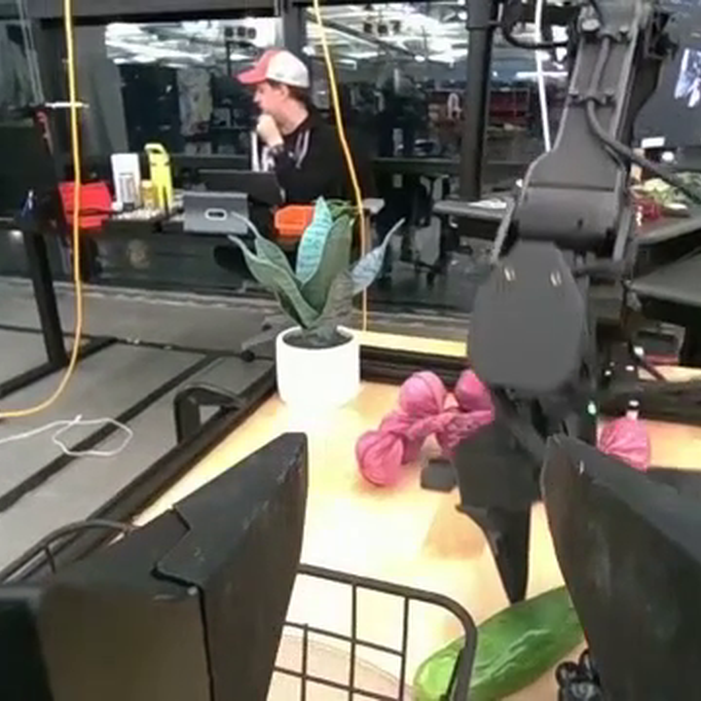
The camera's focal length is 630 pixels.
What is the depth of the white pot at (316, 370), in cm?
81.4
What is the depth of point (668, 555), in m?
0.068
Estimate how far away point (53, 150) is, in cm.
262.4
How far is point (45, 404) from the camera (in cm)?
297.4
